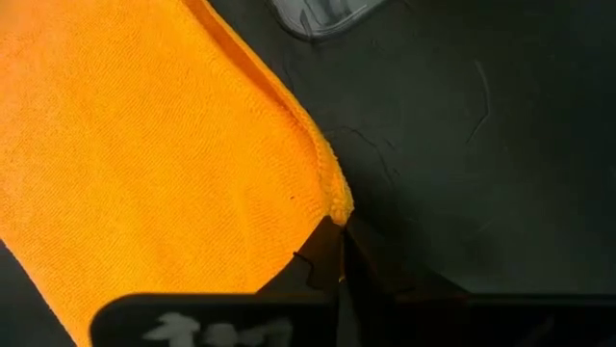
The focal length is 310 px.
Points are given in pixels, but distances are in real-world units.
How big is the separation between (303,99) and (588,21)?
0.461ft

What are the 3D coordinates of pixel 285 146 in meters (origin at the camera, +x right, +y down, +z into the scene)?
(-0.012, -0.014, 0.154)

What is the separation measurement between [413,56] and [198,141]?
121 mm

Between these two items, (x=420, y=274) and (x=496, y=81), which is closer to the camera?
(x=420, y=274)

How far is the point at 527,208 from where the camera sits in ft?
0.476

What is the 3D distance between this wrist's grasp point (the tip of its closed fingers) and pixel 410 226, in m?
0.061

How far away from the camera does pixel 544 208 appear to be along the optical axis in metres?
0.144

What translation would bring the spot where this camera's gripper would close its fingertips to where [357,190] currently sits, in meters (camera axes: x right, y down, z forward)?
(0.014, -0.011, 0.052)

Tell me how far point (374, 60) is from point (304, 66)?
0.038 m

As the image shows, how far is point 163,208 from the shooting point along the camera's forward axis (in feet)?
0.549

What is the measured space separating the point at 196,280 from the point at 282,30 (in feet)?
0.471

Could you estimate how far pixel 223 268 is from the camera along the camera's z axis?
0.159 metres

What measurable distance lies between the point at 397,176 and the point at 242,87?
92 millimetres

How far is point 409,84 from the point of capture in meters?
0.160

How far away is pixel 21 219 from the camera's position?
0.596 feet

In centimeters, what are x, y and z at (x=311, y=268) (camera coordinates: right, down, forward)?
(0.0, 2.0, 6.7)

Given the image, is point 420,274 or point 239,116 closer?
point 420,274

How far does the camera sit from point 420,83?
15.9cm

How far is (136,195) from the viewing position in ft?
0.561

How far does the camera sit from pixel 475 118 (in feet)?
0.499

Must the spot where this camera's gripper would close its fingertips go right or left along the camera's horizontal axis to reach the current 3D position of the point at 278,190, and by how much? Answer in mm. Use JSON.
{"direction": "left", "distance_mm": 26}

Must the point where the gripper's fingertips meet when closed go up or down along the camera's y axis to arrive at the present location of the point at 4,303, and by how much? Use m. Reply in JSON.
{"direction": "down", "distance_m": 0.063}

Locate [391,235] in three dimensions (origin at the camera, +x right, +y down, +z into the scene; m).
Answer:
(0.041, 0.030, 0.157)

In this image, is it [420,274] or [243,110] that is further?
[243,110]

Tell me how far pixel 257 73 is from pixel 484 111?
115 millimetres
